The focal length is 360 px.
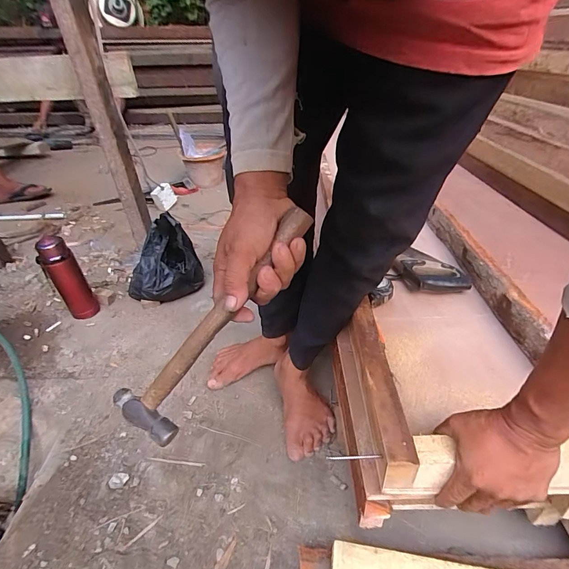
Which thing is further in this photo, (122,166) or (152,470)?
(122,166)

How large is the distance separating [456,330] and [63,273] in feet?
3.18

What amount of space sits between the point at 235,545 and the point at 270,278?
452 mm

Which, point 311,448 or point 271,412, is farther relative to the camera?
point 271,412

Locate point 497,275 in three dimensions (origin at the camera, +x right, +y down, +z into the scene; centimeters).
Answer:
(40.9, -1.3, 70.2)

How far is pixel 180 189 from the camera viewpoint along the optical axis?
1.80 meters

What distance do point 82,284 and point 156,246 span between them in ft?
0.76

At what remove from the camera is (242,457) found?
2.161ft

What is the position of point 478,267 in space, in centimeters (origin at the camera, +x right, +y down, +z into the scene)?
(40.1, -3.1, 75.5)

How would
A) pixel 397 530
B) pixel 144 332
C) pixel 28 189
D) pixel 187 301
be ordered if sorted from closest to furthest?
pixel 397 530
pixel 144 332
pixel 187 301
pixel 28 189

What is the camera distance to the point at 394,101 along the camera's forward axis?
17.25 inches

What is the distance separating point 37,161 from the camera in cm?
225.3

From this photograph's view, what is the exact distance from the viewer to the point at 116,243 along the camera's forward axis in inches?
54.99

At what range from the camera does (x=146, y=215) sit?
116.3cm

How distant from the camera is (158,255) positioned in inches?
42.43

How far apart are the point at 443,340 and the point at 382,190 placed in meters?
0.32

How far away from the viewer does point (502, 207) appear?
1.10 m

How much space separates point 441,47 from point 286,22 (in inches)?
6.44

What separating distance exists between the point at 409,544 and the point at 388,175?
0.54 m

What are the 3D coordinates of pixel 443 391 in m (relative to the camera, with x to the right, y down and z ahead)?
(0.244, 0.168, 0.545)

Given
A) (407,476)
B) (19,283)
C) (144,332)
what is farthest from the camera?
(19,283)

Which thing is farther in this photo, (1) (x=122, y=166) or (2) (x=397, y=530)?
(1) (x=122, y=166)

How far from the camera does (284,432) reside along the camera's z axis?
0.69 metres
